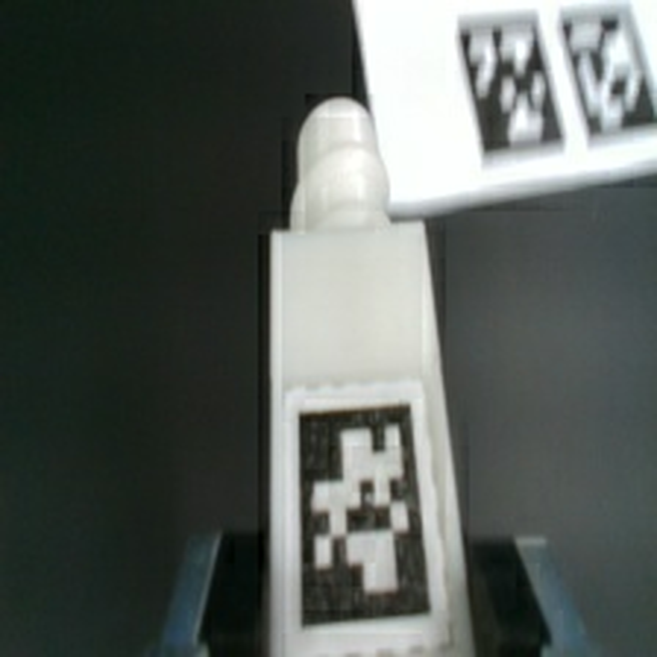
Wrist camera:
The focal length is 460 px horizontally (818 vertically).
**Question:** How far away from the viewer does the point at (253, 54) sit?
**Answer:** About 9.7 in

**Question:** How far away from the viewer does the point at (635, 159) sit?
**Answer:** About 10.6 in

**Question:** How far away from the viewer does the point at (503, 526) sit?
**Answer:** About 8.3 in

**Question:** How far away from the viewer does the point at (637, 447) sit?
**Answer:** About 9.1 in

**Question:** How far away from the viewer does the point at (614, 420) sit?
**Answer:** About 9.2 in

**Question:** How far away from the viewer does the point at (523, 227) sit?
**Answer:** About 9.8 in

